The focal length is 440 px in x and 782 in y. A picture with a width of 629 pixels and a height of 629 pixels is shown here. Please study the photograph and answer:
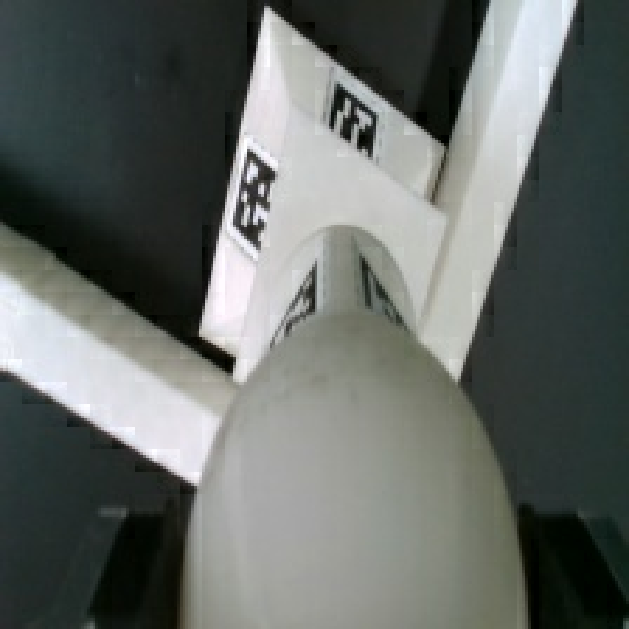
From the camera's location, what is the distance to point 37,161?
186mm

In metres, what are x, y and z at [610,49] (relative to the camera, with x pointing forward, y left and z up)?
(0.204, -0.134, 0.067)

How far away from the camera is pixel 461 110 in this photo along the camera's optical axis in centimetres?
18.8

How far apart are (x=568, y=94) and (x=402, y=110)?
78 millimetres

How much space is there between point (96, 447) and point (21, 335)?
52mm

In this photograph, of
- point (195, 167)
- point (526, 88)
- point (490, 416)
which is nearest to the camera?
point (526, 88)

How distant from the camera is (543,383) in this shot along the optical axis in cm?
22.7

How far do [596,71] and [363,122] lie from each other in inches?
4.48

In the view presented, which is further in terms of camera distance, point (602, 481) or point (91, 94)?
point (602, 481)

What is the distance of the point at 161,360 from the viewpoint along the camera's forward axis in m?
0.181

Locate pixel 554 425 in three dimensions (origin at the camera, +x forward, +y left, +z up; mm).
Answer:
(232, -122, -34)

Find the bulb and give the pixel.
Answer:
(338,464)

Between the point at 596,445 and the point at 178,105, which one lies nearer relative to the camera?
the point at 178,105

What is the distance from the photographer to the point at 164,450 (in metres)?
0.178

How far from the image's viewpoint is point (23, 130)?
184 millimetres

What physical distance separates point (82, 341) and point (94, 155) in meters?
0.047

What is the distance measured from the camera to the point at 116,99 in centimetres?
18.5

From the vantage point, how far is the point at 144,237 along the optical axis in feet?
0.638
